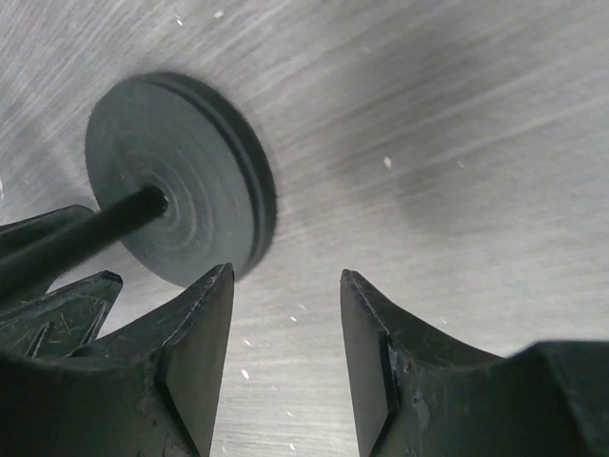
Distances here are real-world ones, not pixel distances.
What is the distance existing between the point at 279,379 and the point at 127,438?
199mm

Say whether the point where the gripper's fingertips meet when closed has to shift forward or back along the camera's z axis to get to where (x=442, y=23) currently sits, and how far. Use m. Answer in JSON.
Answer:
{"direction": "back", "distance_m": 0.018}

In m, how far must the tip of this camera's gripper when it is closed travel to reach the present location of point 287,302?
0.071

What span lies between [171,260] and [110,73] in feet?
0.333

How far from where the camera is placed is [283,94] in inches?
6.58

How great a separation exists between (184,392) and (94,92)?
0.194 m

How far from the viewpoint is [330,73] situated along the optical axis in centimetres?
15.4

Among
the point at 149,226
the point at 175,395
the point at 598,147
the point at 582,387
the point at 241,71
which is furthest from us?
the point at 149,226

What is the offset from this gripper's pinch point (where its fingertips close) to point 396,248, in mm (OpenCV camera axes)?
(46, -9, 24)

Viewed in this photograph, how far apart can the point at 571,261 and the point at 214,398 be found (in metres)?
0.127

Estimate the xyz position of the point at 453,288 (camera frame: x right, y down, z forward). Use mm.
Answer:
(60, 24, 169)

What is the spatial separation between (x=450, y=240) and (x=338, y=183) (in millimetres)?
50

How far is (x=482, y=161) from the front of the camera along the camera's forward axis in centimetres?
14.3

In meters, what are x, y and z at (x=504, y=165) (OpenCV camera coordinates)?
(0.068, -0.021, 0.140)

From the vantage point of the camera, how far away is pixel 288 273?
207 millimetres

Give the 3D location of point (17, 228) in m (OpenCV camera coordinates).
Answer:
(-0.171, 0.000, 0.239)

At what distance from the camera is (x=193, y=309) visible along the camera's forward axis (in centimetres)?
9.9

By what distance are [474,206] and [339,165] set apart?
2.12 inches

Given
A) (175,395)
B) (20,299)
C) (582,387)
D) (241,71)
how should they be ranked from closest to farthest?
(582,387) < (175,395) < (20,299) < (241,71)

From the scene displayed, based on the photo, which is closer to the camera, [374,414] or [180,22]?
[374,414]

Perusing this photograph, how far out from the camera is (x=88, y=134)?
0.211m

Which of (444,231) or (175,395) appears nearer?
(175,395)

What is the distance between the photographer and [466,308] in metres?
0.170

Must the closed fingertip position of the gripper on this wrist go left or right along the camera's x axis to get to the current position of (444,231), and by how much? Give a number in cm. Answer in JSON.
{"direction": "right", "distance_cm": 6.2}

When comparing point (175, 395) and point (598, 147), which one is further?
point (598, 147)

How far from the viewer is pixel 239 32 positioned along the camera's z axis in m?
0.164

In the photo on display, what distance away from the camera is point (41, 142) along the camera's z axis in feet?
0.853
